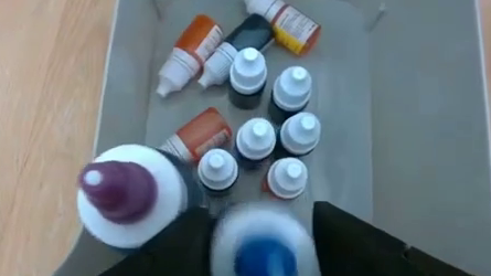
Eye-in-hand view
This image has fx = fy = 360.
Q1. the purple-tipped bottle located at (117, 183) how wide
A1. 1.9 cm.

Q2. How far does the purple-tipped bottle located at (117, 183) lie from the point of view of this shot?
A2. 8.8 cm.

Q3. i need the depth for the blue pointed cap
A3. 9.1 cm.

